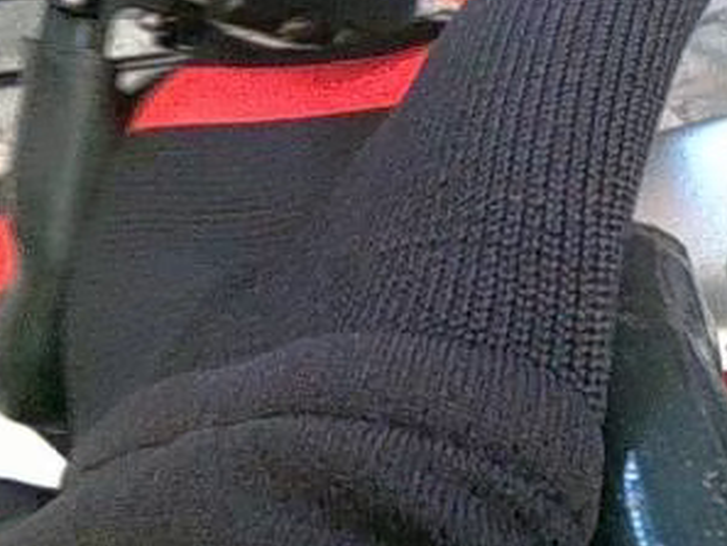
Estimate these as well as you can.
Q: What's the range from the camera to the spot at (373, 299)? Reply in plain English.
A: That's 66 mm.
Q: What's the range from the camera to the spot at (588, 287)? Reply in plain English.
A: That's 64 mm.
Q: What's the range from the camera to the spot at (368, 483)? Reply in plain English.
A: That's 57 mm.
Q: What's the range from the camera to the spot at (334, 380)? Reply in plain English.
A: That's 61 mm.
